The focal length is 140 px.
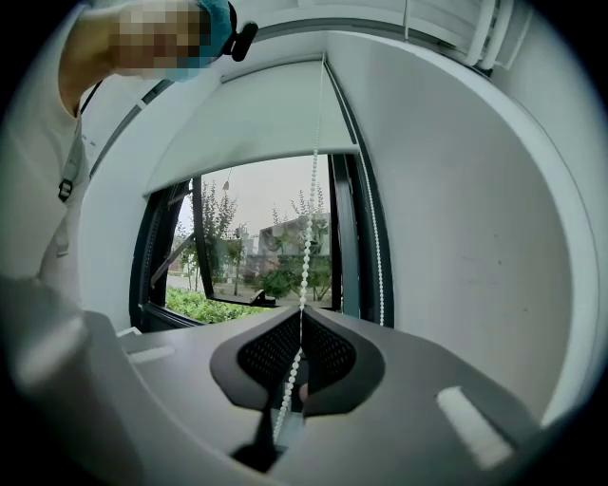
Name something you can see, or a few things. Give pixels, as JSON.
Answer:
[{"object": "blind", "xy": [256, 114]}, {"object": "beads", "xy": [309, 228]}]

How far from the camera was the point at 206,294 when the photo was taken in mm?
644

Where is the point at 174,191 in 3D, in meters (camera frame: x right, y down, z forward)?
(-0.581, -0.217, 0.488)

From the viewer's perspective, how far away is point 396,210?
0.201m

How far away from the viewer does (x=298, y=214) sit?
563 millimetres

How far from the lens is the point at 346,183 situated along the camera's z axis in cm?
31.4

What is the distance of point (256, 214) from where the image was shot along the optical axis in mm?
581

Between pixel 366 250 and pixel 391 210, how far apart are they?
8.5 cm

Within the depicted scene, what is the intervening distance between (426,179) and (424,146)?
0.037 meters

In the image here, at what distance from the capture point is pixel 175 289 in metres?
0.899

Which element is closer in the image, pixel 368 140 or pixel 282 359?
pixel 282 359

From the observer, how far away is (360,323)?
0.252 ft

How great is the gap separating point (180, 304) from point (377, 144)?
1.242 m

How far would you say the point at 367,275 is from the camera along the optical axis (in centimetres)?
24.8

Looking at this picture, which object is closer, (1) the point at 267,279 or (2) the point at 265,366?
(2) the point at 265,366

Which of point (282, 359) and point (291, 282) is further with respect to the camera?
point (291, 282)

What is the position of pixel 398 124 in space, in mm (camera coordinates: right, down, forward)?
(132, -163, 148)

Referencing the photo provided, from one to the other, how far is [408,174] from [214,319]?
99.3 centimetres
